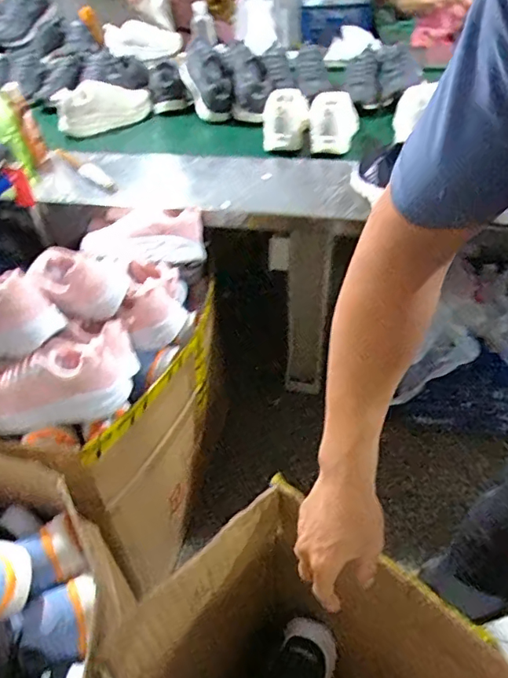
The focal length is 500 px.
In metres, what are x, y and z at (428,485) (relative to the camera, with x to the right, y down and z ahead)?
(0.457, 0.385, 1.307)

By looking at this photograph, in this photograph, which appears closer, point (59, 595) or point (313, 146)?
point (59, 595)

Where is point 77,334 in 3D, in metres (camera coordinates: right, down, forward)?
(-0.280, -0.007, 0.791)

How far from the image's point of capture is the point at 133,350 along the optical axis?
85.2 cm

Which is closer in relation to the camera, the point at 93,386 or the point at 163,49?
the point at 93,386

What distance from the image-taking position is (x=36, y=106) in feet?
5.45

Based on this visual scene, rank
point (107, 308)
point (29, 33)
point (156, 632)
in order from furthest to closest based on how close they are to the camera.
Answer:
point (29, 33)
point (107, 308)
point (156, 632)

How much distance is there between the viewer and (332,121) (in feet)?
3.66

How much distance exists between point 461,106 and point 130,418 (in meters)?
0.63

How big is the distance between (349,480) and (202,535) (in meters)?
0.96

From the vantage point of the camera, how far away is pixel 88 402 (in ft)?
2.44

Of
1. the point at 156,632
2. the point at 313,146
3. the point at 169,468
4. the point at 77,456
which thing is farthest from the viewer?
the point at 313,146

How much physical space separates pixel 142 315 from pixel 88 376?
0.15 m

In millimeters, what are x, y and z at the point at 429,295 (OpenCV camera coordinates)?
(142, -35, 407)

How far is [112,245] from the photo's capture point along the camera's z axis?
941 mm

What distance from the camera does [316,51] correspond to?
1.52m

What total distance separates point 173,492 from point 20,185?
728 millimetres

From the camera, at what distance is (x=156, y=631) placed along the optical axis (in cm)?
58.6

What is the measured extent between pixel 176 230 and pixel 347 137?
1.653 feet

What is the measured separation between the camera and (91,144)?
1433 millimetres

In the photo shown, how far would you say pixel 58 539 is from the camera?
26.39 inches

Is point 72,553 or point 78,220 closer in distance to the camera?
point 72,553

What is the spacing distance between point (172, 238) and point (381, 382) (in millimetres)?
614
